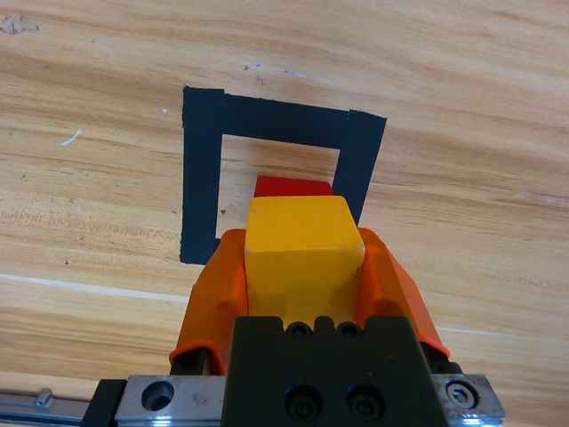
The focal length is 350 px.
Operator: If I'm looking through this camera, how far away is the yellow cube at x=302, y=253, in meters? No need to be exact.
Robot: ~0.12 m
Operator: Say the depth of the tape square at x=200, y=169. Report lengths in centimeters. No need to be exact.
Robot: ~19 cm
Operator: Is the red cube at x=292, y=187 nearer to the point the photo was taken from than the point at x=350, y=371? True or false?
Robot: false
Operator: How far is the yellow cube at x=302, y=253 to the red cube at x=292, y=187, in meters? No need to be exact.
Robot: ~0.07 m
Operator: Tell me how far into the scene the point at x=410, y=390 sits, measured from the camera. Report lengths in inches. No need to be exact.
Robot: ~3 in
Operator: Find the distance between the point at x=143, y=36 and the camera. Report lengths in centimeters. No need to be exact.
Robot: ~16 cm
